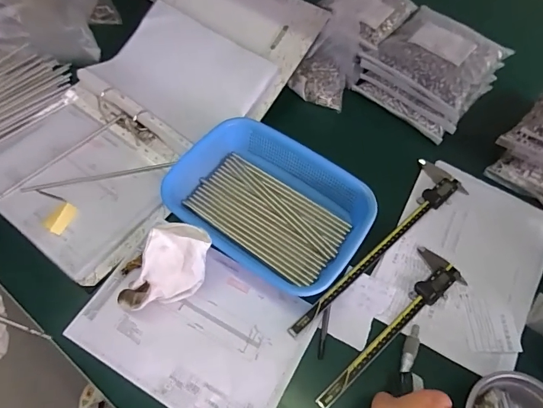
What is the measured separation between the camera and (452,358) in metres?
0.540

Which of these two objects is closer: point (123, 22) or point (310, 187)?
point (310, 187)

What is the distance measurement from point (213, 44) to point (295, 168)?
30.6 cm

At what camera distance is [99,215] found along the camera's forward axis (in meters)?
0.623

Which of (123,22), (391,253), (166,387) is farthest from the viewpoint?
(123,22)

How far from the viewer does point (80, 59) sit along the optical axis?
0.740 metres

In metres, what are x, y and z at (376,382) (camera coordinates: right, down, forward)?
(0.136, 0.231, 0.516)

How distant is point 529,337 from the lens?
0.571 meters

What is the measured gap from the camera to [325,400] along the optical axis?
0.507 metres

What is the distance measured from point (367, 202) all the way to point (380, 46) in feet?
0.985

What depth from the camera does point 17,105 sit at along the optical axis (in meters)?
0.706

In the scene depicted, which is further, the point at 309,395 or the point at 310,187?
the point at 310,187

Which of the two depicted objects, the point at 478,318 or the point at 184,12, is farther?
the point at 184,12

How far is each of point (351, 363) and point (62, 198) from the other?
0.496 m

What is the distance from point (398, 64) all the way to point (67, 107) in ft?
1.893

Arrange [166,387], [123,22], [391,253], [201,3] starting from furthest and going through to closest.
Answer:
1. [123,22]
2. [201,3]
3. [391,253]
4. [166,387]

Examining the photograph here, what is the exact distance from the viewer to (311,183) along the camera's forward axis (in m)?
0.639

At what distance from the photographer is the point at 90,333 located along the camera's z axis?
543 millimetres

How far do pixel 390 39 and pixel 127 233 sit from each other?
556 millimetres

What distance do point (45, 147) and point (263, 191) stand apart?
0.372 meters

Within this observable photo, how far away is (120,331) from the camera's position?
1.799 feet

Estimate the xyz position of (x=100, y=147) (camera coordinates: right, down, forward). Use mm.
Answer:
(-290, -95, 677)

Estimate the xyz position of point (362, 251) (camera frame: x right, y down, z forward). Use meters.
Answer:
(0.136, 0.072, 0.601)
